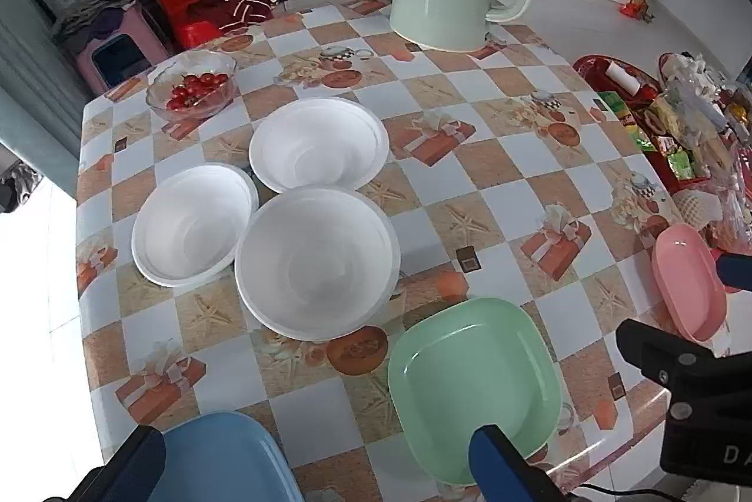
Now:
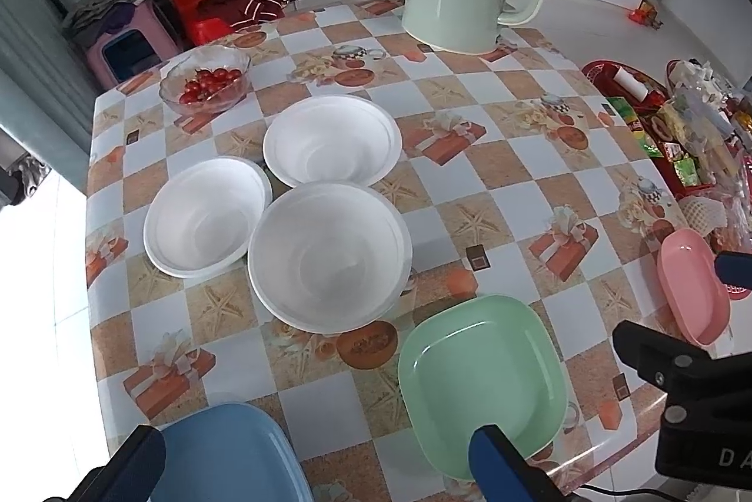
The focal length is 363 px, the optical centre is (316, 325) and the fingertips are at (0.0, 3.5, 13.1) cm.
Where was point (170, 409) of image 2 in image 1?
[163, 418]
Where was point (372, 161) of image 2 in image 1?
[359, 163]
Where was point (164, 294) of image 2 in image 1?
[154, 303]
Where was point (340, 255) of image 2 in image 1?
[329, 260]
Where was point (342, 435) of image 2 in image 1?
[334, 441]
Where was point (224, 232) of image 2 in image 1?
[212, 240]
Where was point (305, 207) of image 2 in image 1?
[293, 212]
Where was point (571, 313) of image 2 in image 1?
[564, 313]
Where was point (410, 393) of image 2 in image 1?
[401, 398]
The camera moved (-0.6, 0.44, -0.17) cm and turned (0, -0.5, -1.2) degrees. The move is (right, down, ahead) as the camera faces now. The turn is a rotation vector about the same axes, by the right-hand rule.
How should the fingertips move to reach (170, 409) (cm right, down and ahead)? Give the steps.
In image 1: (163, 418)
Lens distortion: too large to triangulate
Depth by eye ≈ 28.8 cm
Right of the camera ≈ -12.5 cm
Down from the camera ≈ 7.3 cm
Offset = (right, down, depth) - fingertips = (-12.5, 7.3, 28.8) - (0.0, 3.5, 13.1) = (-12.5, 3.8, 15.7) cm
If I closed now, would that point be between the fingertips? no
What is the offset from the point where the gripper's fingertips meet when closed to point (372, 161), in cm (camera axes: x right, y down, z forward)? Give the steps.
In image 1: (359, 163)
Lens distortion: small
Without the rotation = (359, 163) rotated by (0, 0.5, 1.2) degrees = (366, 164)
Disparity in x = 366 - 372 = -6 px, too small to triangulate
Depth by eye ≈ 30.4 cm
Right of the camera ≈ 5.1 cm
Down from the camera ≈ -14.9 cm
Offset = (right, down, depth) - fingertips = (5.1, -14.9, 30.4) - (0.0, 3.5, 13.1) = (5.1, -18.4, 17.3) cm
If I closed now, would that point be between the fingertips? no
